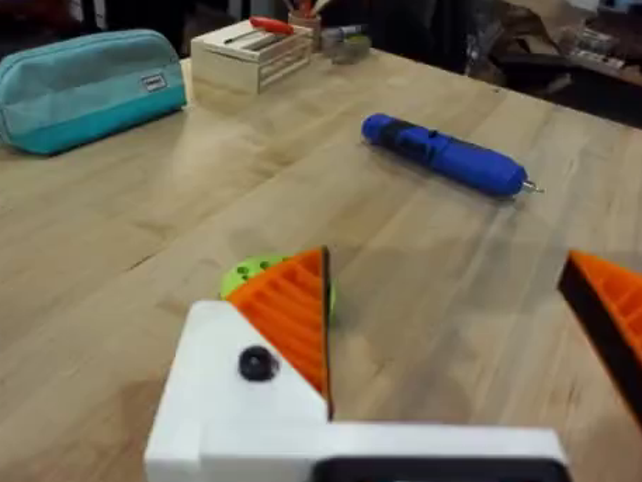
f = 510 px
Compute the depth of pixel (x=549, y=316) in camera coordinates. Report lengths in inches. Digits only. 17.1
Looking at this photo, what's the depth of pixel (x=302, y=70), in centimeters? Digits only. 84.4
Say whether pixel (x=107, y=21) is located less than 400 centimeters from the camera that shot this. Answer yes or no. Yes.
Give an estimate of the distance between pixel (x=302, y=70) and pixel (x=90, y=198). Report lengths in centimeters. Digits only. 47.1
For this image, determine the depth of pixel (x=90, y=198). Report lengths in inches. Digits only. 19.1
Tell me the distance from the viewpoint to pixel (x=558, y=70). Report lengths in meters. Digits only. 1.520
